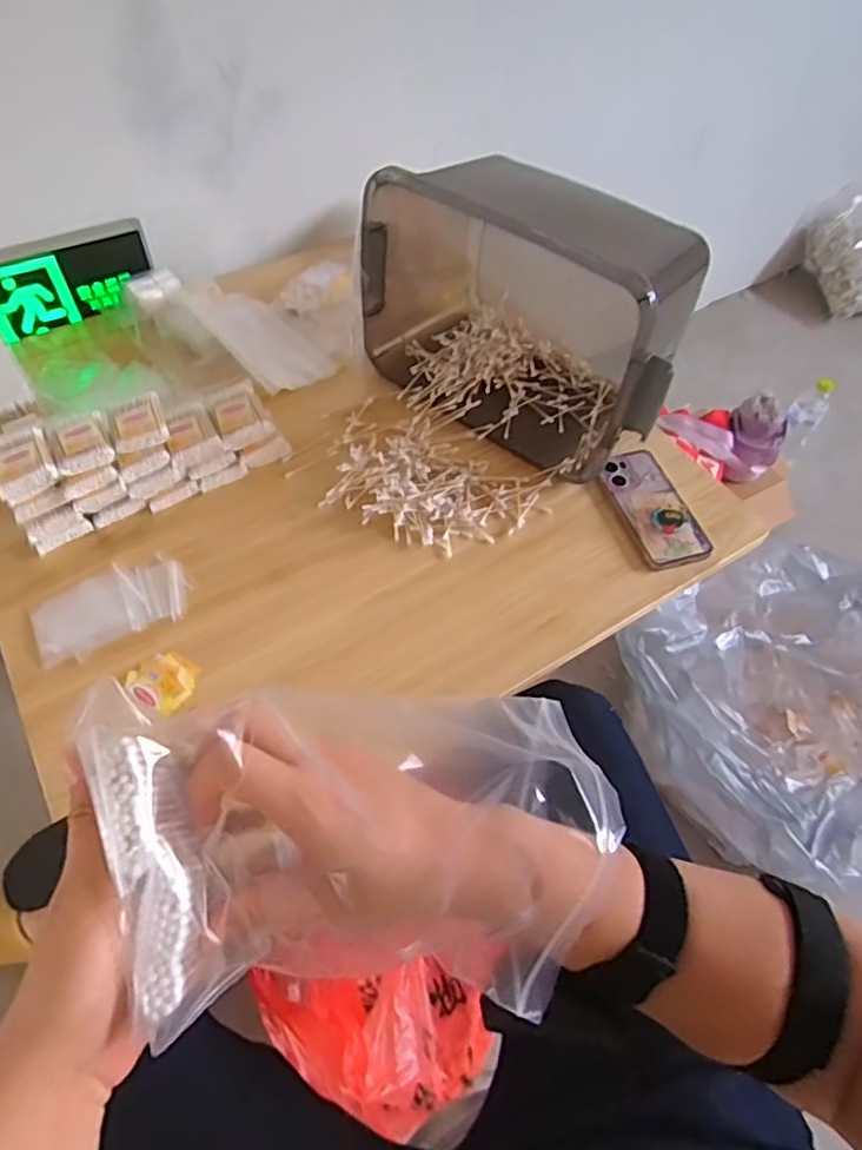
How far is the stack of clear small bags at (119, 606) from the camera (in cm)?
69.1
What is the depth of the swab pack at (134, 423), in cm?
73.7
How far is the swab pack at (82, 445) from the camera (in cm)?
71.5
